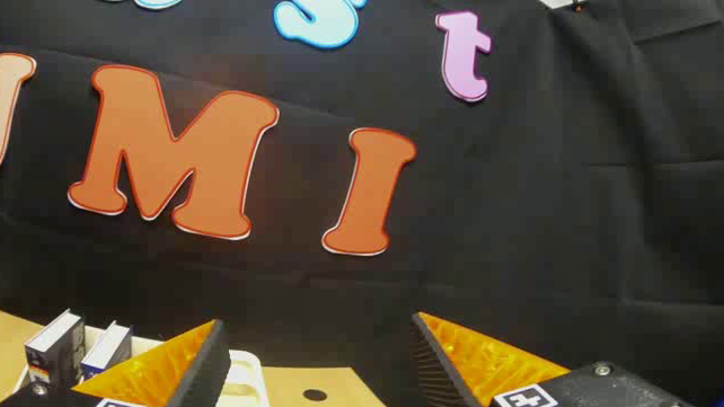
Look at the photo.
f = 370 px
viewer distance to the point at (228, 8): 60.4 cm
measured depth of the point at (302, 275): 73.6 cm
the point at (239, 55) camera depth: 61.7 cm
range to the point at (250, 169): 64.7 cm
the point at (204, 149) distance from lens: 60.6 cm
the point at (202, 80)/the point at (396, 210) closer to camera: the point at (202, 80)
